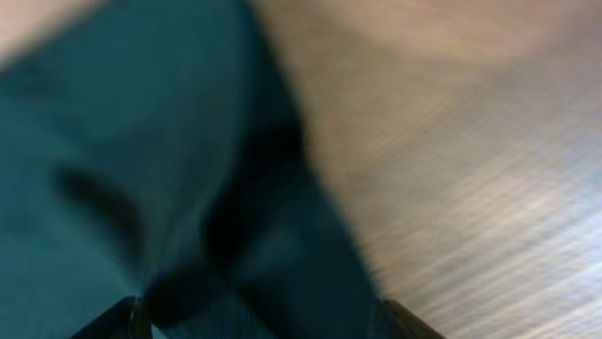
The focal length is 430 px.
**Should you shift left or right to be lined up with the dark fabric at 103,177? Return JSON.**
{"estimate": "left"}

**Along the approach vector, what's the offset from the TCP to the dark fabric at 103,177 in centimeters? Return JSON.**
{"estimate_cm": 10.8}

